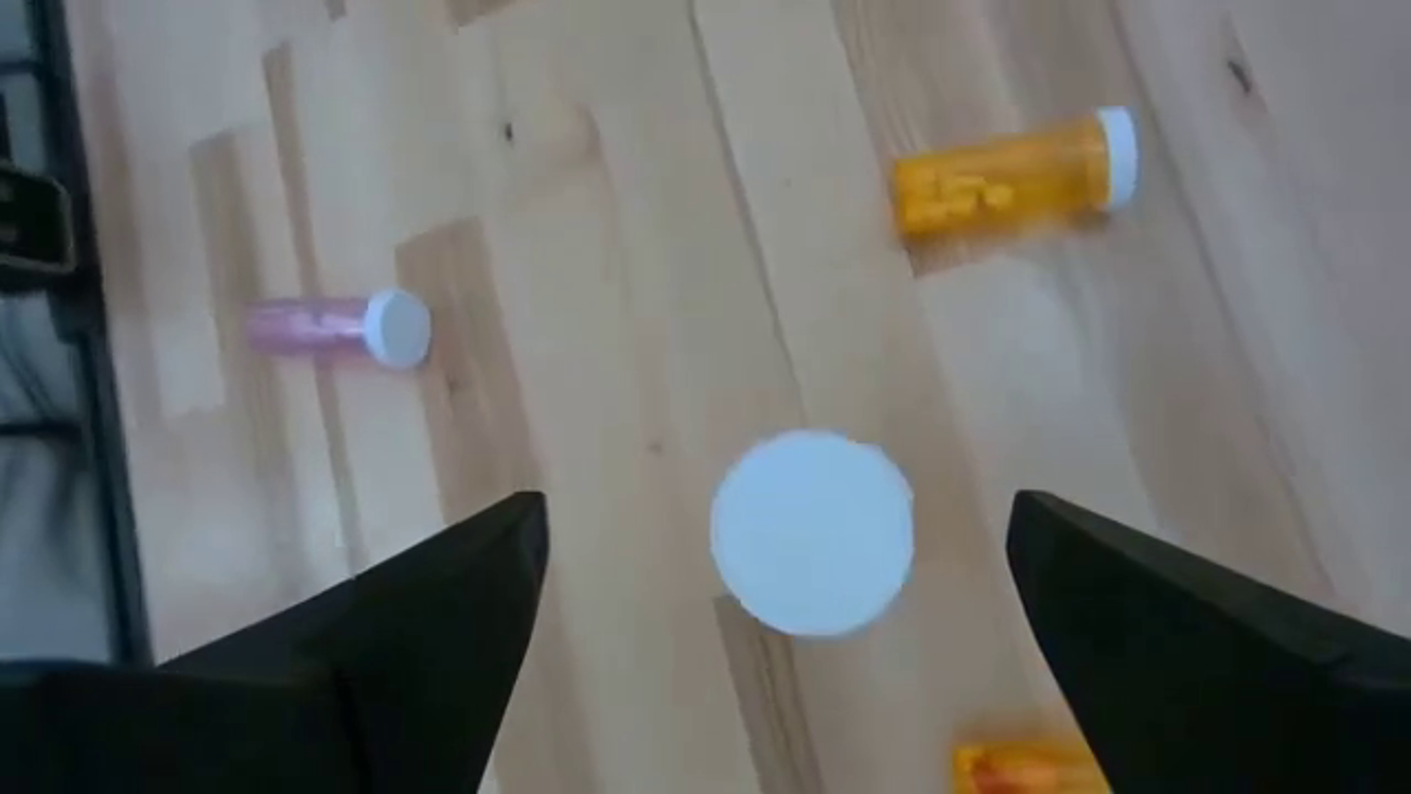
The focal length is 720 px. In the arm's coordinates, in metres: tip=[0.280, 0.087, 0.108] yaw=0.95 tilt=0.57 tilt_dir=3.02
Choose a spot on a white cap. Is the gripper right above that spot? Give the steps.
White cap: pixel (810, 510)
Going straight down, the gripper lands at: (826, 517)
Gap right in the image ≈ -0.003 m
Gap up in the image ≈ 0.001 m
Image right, in the arm's axes = (cos(yaw), sin(yaw)) = (cos(0.95), sin(0.95)) = (0.582, 0.813)
Image up, in the arm's axes = (-sin(yaw), cos(yaw)) = (-0.813, 0.582)
Move = gap right · image right + gap up · image up = -0.003 · (0.582, 0.813) + 0.001 · (-0.813, 0.582) = (-0.003, -0.002) m
Goal = tip + move = (0.280, 0.087) + (-0.003, -0.002) = (0.277, 0.085) m
Length of the move = √((-0.003)² + (-0.002)²) = 0.004 m
Lined up (within 0.02 m)? 0.004 < 0.02, so yes
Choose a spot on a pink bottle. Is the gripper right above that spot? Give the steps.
Pink bottle: pixel (375, 327)
Going straight down, the gripper lands at: (826, 517)
Gap right in the image ≈ -0.153 m
Gap up in the image ≈ 0.059 m
Image right, in the arm's axes = (cos(yaw), sin(yaw)) = (cos(0.95), sin(0.95)) = (0.582, 0.813)
Image up, in the arm's axes = (-sin(yaw), cos(yaw)) = (-0.813, 0.582)
Move = gap right · image right + gap up · image up = -0.153 · (0.582, 0.813) + 0.059 · (-0.813, 0.582) = (-0.137, -0.090) m
Goal = tip + move = (0.280, 0.087) + (-0.137, -0.090) = (0.143, -0.003) m
Length of the move = √((-0.137)² + (-0.090)²) = 0.164 m
Lined up (within 0.02 m)? 0.164 ≥ 0.02, so no
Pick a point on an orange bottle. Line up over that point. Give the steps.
Orange bottle: pixel (1050, 175)
Going straight down, the gripper lands at: (826, 517)
Gap right in the image ≈ 0.055 m
Gap up in the image ≈ 0.091 m
Image right, in the arm's axes = (cos(yaw), sin(yaw)) = (cos(0.95), sin(0.95)) = (0.582, 0.813)
Image up, in the arm's axes = (-sin(yaw), cos(yaw)) = (-0.813, 0.582)
Move = gap right · image right + gap up · image up = 0.055 · (0.582, 0.813) + 0.091 · (-0.813, 0.582) = (-0.042, 0.098) m
Goal = tip + move = (0.280, 0.087) + (-0.042, 0.098) = (0.238, 0.185) m
Length of the move = √((-0.042)² + 0.098²) = 0.107 m
Lined up before moving (within 0.02 m)? 0.107 ≥ 0.02, so no
